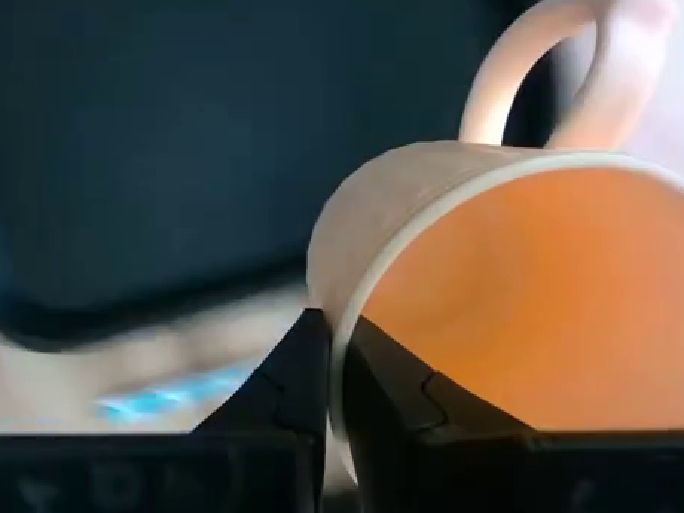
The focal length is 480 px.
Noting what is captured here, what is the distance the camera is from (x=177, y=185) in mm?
268

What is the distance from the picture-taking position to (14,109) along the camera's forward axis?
25.8 centimetres

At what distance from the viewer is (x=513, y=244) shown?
14.7 centimetres

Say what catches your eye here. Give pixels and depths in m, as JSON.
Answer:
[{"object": "loop handle", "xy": [628, 76], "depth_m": 0.100}]

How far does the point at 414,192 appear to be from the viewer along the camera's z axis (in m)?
0.099

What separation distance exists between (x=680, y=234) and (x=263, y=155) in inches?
7.94

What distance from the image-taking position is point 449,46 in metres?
0.260

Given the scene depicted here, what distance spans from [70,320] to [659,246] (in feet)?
0.939

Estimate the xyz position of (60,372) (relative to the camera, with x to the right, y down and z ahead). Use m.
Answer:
(-0.179, 0.074, 0.290)

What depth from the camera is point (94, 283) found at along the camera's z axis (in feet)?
0.910

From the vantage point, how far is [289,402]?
0.214 ft

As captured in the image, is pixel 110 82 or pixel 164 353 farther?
pixel 164 353

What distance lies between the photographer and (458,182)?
8.9cm

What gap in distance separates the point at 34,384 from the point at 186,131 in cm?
19.0

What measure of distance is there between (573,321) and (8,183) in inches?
11.58

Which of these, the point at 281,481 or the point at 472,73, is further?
the point at 472,73

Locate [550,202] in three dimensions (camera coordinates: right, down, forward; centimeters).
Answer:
(5.4, -1.4, 13.1)
